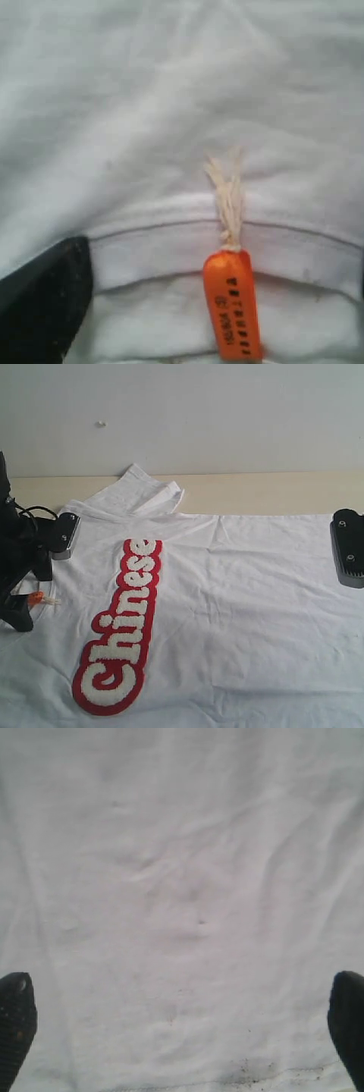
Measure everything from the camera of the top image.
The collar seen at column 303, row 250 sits 2.4 cm from the gripper's fingertips.
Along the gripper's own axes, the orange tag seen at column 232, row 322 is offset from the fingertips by 0.0 cm to the right, 1.2 cm down and 1.1 cm back.
